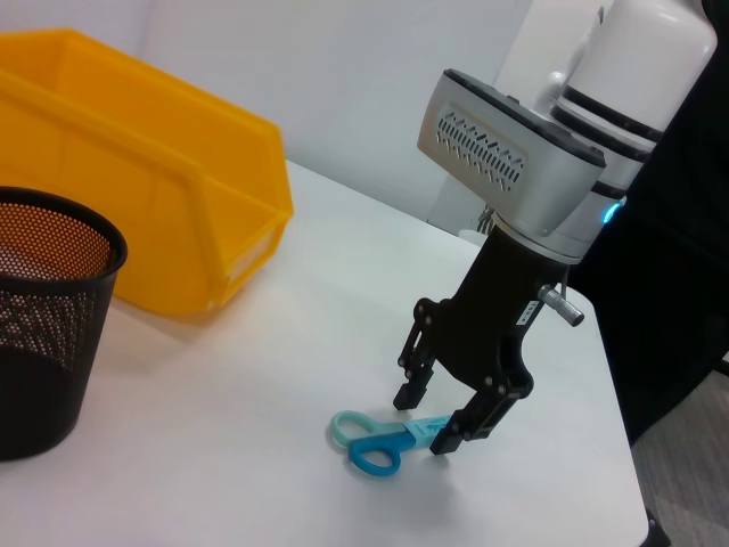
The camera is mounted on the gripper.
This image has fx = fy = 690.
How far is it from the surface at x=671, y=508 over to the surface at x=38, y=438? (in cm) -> 199.3 cm
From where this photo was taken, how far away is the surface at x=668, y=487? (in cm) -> 203.1 cm
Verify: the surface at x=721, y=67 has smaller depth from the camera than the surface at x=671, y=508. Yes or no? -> Yes
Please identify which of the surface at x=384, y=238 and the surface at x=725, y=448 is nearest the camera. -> The surface at x=384, y=238
